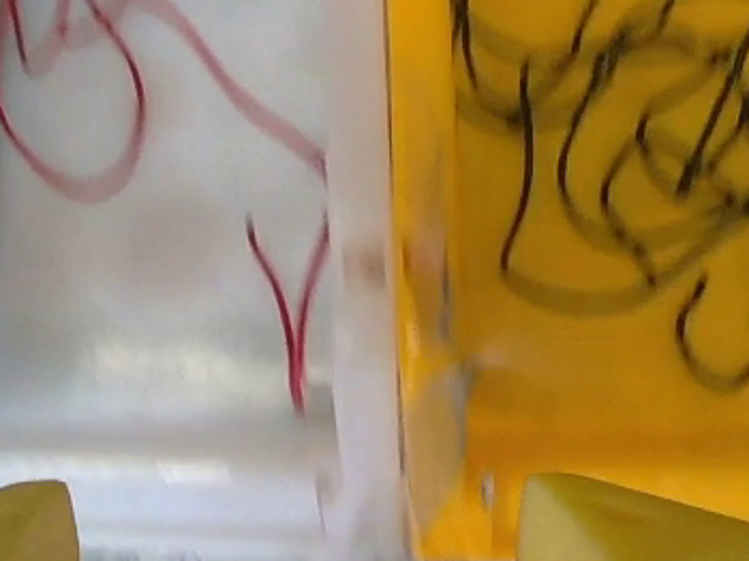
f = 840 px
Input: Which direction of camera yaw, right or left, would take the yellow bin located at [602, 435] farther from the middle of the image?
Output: Left.
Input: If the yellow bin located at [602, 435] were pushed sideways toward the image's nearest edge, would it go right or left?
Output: Right.
